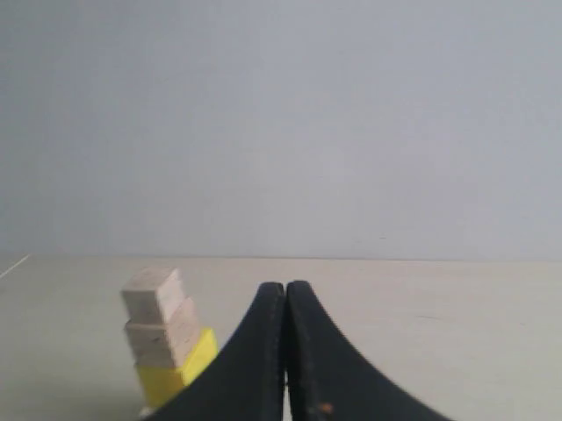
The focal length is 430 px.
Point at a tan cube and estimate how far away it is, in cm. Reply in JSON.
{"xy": [153, 294], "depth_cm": 40.0}
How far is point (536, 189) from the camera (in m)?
0.629
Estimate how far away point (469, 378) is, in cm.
51.6
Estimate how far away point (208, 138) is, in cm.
77.5
